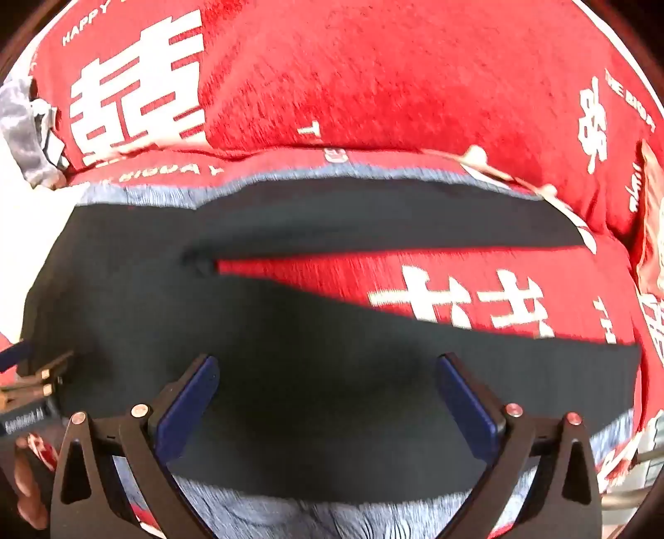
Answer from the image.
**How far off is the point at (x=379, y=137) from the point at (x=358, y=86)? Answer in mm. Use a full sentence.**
Between the point at (x=358, y=86) and the point at (x=379, y=137), the distance is 91 millimeters.

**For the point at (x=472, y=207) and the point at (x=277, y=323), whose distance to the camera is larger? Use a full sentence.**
Checking the point at (x=472, y=207) against the point at (x=277, y=323), the farther from the camera turns out to be the point at (x=472, y=207).

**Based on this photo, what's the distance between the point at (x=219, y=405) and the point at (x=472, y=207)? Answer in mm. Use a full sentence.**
The 3D distance between the point at (x=219, y=405) and the point at (x=472, y=207) comes to 323 millimeters.

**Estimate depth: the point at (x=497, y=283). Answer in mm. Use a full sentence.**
The point at (x=497, y=283) has a depth from the camera of 193 millimeters.

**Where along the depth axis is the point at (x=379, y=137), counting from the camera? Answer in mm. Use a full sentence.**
The point at (x=379, y=137) has a depth from the camera of 343 millimeters.

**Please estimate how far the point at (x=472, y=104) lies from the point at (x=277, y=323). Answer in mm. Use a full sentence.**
A string stretched from the point at (x=472, y=104) to the point at (x=277, y=323) would measure 404 millimeters.

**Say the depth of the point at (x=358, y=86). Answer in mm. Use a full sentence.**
The estimated depth of the point at (x=358, y=86) from the camera is 277 millimeters.

